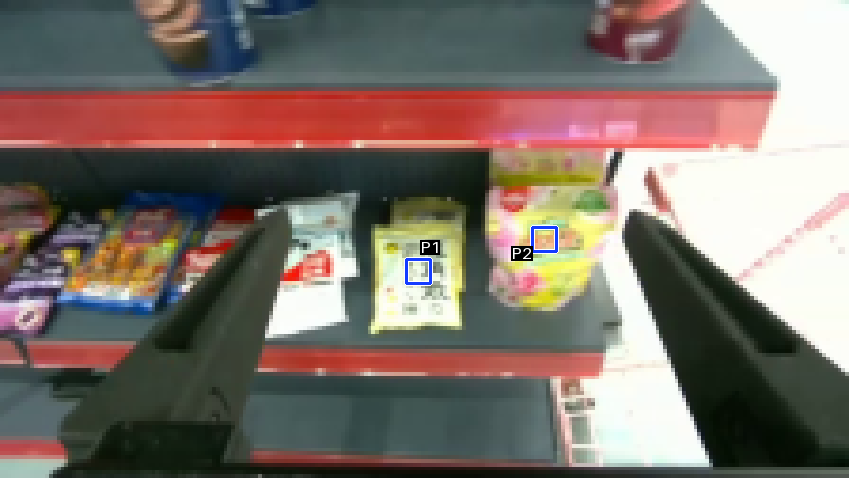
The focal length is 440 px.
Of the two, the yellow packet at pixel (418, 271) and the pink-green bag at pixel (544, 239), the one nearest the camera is the pink-green bag.
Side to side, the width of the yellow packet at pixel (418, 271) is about 0.118 m.
